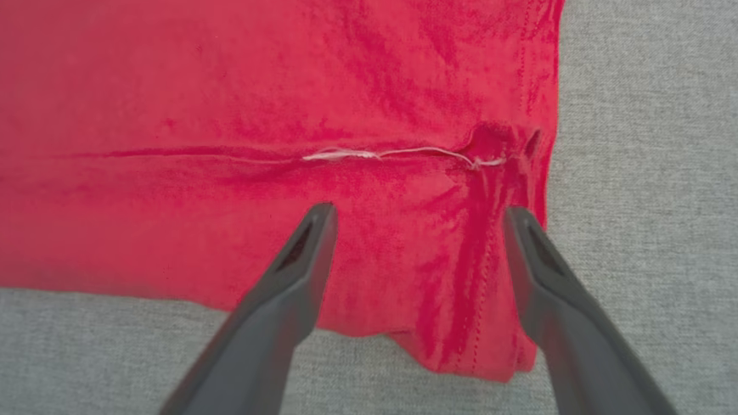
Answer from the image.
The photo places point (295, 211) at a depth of 16.6 cm.
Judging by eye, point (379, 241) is 15.4 cm from the camera.
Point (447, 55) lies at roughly 16.1 cm from the camera.
